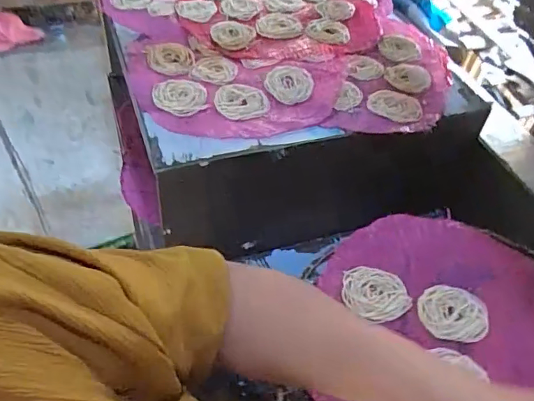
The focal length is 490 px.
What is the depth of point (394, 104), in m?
0.740
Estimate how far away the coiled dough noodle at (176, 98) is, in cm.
71.3
